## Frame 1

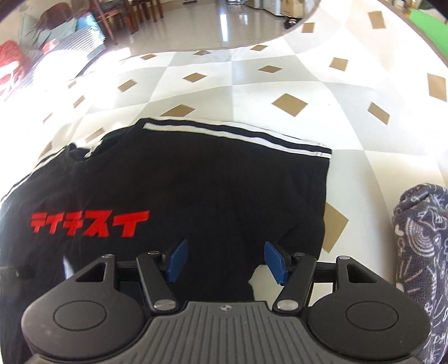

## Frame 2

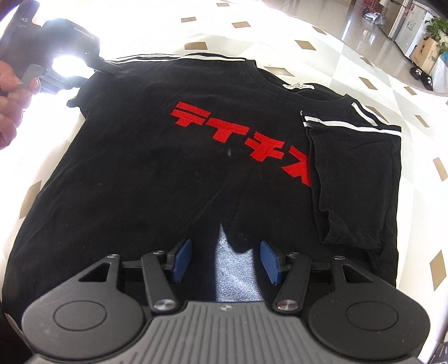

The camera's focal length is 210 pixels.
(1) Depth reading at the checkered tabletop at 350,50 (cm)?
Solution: Around 42.2 centimeters.
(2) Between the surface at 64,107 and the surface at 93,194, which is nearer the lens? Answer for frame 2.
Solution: The surface at 93,194.
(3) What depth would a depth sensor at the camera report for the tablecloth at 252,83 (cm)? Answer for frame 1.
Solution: Around 34.5 centimeters.
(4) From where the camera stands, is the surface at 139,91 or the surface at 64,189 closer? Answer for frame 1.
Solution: The surface at 64,189.
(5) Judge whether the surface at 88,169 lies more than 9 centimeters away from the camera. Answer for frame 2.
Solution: Yes.
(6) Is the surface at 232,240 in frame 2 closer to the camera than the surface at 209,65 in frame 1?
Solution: Yes.
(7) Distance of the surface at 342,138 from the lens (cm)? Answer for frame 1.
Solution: Around 24.1 centimeters.
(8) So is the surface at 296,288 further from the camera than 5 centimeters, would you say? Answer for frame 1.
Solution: Yes.
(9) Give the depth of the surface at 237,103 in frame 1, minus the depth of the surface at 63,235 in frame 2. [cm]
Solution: 13.5 centimeters.
